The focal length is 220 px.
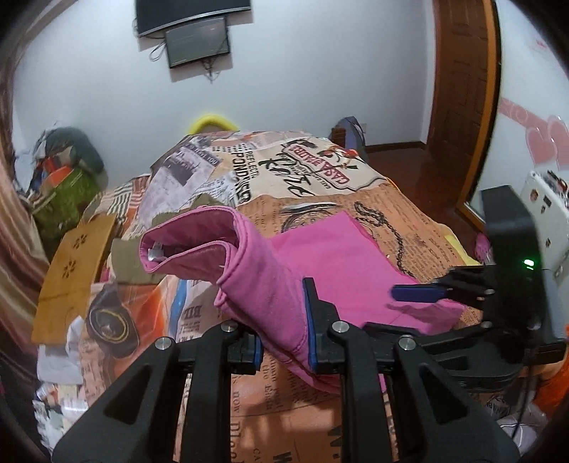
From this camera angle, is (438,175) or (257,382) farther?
(438,175)

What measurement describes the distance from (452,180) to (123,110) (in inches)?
106.83

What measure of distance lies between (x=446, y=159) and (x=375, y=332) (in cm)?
232.3

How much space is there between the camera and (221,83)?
1.189 metres

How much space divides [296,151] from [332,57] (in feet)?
4.070

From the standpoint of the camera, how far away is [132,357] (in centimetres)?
24.2

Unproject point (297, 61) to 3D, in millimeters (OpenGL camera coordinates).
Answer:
(82, 1194, -1221)

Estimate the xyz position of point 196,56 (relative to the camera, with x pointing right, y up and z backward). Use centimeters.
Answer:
(-55.6, 107.6, -95.1)

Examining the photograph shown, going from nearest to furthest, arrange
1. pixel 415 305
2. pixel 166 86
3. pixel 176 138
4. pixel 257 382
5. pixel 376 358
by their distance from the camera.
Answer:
pixel 376 358 → pixel 257 382 → pixel 415 305 → pixel 166 86 → pixel 176 138

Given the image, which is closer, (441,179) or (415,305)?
(415,305)

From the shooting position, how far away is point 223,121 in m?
1.356

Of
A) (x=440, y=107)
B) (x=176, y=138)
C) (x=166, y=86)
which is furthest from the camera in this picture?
(x=440, y=107)

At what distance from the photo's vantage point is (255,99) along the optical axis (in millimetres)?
1339

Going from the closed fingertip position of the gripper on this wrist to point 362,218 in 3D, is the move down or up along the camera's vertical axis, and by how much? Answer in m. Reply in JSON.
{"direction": "up", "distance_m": 0.057}

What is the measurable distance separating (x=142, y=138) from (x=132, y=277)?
134.1 centimetres

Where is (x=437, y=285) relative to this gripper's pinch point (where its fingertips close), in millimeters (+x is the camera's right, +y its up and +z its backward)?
(140, -17, -31)

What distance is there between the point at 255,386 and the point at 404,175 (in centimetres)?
185.0

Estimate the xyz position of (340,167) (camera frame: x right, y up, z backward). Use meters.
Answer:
(0.151, 0.170, -0.572)

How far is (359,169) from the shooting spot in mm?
558

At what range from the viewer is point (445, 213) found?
1.209m

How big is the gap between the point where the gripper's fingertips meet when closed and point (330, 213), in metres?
0.305

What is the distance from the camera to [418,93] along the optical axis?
159.2cm

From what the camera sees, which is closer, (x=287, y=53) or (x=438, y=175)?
(x=287, y=53)

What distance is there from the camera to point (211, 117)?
4.279 feet

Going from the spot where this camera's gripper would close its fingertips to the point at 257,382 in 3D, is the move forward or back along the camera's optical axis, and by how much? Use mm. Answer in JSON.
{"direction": "forward", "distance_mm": 36}

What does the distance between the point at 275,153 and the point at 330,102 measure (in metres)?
1.175

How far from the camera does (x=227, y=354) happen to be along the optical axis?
0.068 m
